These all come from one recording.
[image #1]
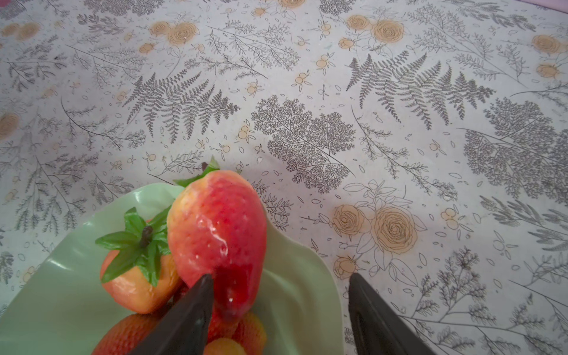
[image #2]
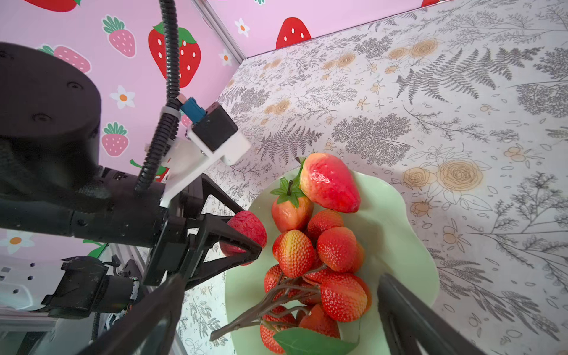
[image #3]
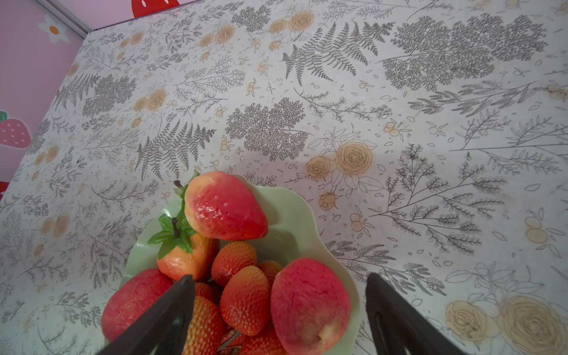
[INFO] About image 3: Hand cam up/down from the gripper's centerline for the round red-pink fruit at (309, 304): down
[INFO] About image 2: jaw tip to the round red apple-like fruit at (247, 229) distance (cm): 10
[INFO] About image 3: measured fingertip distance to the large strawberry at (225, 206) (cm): 8
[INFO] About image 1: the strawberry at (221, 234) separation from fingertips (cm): 4
